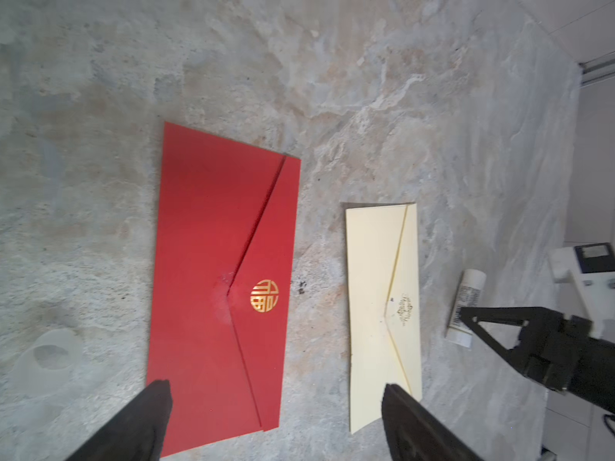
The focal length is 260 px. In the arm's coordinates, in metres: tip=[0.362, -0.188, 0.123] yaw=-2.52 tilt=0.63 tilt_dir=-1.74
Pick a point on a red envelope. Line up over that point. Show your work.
Red envelope: pixel (216, 259)
Where the gripper would land: (204, 313)
Offset right in the picture ≈ 0.010 m
Offset up in the picture ≈ 0.037 m
Picture right, in the arm's axes = (cos(yaw), sin(yaw)) = (cos(-2.52), sin(-2.52)) = (-0.813, -0.582)
Picture up, in the arm's axes = (-sin(yaw), cos(yaw)) = (0.582, -0.813)
Move = offset right · picture right + offset up · picture up = 0.010 · (-0.813, -0.582) + 0.037 · (0.582, -0.813) = (0.013, -0.036) m
New position = tip + move = (0.362, -0.188) + (0.013, -0.036) = (0.375, -0.224) m
Length of the move = √(0.013² + (-0.036)²) = 0.038 m
Lined up before moving (within 0.02 m)? 0.038 ≥ 0.02, so no
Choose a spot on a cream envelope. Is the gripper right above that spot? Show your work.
Cream envelope: pixel (380, 299)
Where the gripper would land: (204, 313)
Offset right in the picture ≈ 0.187 m
Offset up in the picture ≈ -0.011 m (measured parallel to the ground, though from here the point appears above the landing spot)
Picture right, in the arm's axes = (cos(yaw), sin(yaw)) = (cos(-2.52), sin(-2.52)) = (-0.813, -0.582)
Picture up, in the arm's axes = (-sin(yaw), cos(yaw)) = (0.582, -0.813)
Move = offset right · picture right + offset up · picture up = 0.187 · (-0.813, -0.582) + (-0.011) · (0.582, -0.813) = (-0.158, -0.100) m
New position = tip + move = (0.362, -0.188) + (-0.158, -0.100) = (0.204, -0.288) m
Length of the move = √((-0.158)² + (-0.100)²) = 0.187 m
Lined up (within 0.02 m)? 0.187 ≥ 0.02, so no
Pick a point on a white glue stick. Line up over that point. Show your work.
White glue stick: pixel (468, 303)
Where the gripper would land: (204, 313)
Offset right in the picture ≈ 0.341 m
Offset up in the picture ≈ -0.031 m (measured parallel to the ground, though from here the point appears above the landing spot)
Picture right, in the arm's axes = (cos(yaw), sin(yaw)) = (cos(-2.52), sin(-2.52)) = (-0.813, -0.582)
Picture up, in the arm's axes = (-sin(yaw), cos(yaw)) = (0.582, -0.813)
Move = offset right · picture right + offset up · picture up = 0.341 · (-0.813, -0.582) + (-0.031) · (0.582, -0.813) = (-0.295, -0.173) m
New position = tip + move = (0.362, -0.188) + (-0.295, -0.173) = (0.067, -0.361) m
Length of the move = √((-0.295)² + (-0.173)²) = 0.342 m
Lined up before moving (within 0.02 m)? 0.342 ≥ 0.02, so no
